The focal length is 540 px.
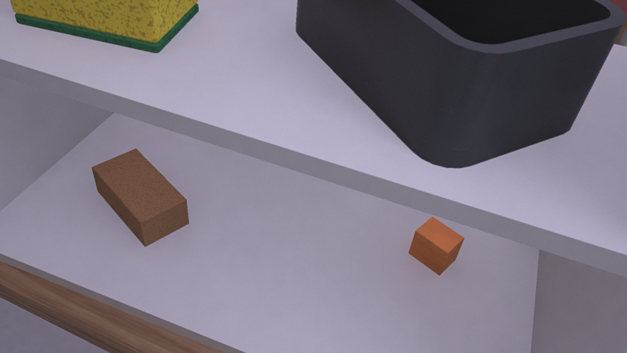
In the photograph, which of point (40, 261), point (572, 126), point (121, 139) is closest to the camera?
point (572, 126)

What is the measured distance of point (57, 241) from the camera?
0.468m

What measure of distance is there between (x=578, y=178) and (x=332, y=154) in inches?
4.73

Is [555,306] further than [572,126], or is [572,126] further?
[555,306]

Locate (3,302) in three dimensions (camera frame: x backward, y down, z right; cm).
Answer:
(-110.9, 25.8, -63.1)

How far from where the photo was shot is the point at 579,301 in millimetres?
354

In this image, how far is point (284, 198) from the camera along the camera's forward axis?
529mm

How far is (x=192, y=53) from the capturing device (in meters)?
0.319

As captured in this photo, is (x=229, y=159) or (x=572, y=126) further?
(x=229, y=159)

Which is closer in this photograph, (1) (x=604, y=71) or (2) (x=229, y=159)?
(1) (x=604, y=71)

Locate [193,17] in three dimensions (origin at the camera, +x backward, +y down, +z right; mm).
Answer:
(-350, -102, -77)

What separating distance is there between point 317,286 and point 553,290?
186 mm

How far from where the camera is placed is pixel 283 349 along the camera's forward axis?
16.22 inches

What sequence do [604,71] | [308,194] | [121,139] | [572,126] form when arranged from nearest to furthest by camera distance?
[572,126], [604,71], [308,194], [121,139]

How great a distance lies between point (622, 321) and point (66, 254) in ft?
1.341

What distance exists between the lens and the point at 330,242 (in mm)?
493

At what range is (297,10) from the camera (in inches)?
13.30

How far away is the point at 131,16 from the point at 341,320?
272mm

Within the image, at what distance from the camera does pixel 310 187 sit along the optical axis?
1.785 ft

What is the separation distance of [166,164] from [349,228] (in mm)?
197

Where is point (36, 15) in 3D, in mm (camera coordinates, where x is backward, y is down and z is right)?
(-318, -94, -162)

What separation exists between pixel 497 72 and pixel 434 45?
0.093 ft

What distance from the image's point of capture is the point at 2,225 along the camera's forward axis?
47.5cm
